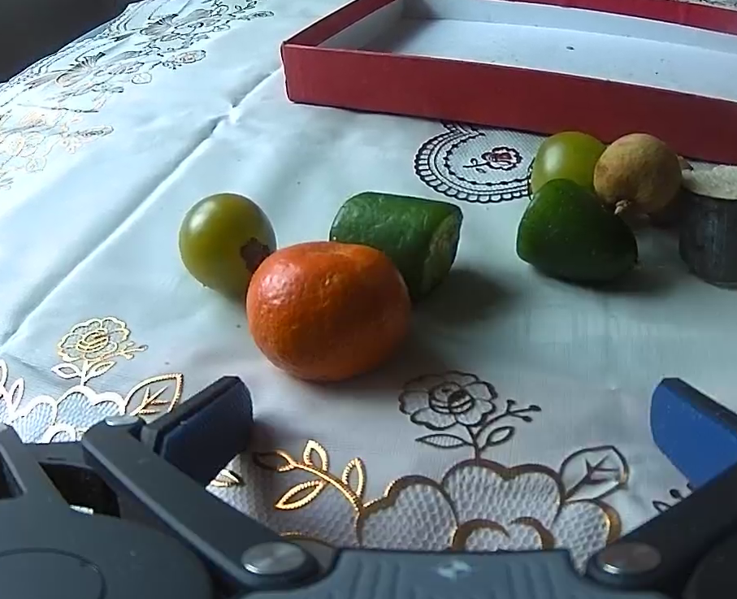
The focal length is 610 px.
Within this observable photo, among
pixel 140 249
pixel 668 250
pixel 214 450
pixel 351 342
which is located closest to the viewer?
pixel 214 450

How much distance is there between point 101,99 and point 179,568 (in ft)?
1.264

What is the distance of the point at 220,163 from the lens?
0.282m

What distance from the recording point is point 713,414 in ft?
0.335

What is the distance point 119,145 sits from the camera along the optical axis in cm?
31.1

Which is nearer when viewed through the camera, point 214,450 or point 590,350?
point 214,450

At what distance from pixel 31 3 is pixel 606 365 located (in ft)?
2.924

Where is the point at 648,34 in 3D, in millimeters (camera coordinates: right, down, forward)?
(196, -187, 367)

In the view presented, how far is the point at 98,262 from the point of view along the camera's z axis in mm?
229

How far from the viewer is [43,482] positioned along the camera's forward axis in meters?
0.079

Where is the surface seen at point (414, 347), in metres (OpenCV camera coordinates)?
(0.013, 0.014, 0.177)

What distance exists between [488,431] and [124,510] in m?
0.089

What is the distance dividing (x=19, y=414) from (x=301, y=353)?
3.91 inches

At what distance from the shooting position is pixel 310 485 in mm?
138

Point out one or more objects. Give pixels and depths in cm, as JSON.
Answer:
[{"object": "empty red tray", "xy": [576, 100], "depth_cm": 25.3}, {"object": "green-yellow round fruit", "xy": [227, 240], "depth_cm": 19.2}, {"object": "brown fruit", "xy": [637, 175], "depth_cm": 18.1}]

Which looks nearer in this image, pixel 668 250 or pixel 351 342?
pixel 351 342

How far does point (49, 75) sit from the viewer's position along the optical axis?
17.01 inches

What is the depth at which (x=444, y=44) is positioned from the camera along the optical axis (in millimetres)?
377
